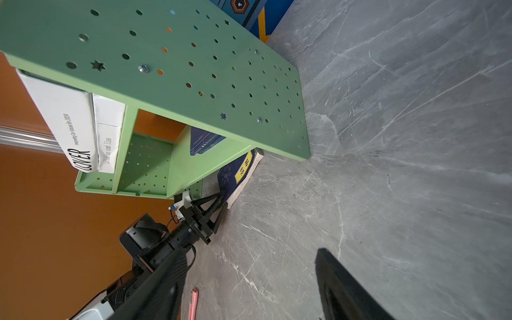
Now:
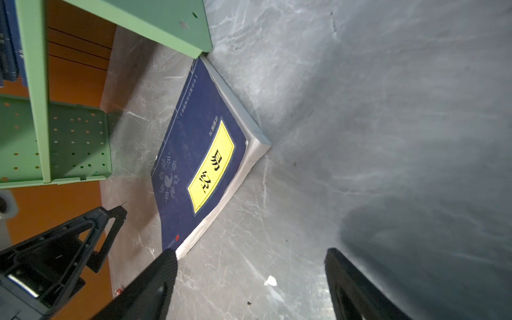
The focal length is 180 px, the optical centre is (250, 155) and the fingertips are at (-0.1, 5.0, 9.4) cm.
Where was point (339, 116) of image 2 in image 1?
[388, 226]
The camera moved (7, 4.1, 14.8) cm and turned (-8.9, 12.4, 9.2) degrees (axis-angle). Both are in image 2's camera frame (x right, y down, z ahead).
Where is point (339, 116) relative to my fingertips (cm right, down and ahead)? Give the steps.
In image 1: (388, 226)
Lens distortion: small, but non-square pixels can throw off triangulation
Depth ≈ 10.5 cm
Right of the camera ≈ 5.2 cm
Down from the camera ≈ -2.1 cm
From the fingertips = (right, down, depth) − fingertips = (5.2, -2.1, 10.5) − (-0.1, 5.0, 9.4) = (5.3, -7.1, 1.1) cm
Between the fingers? no
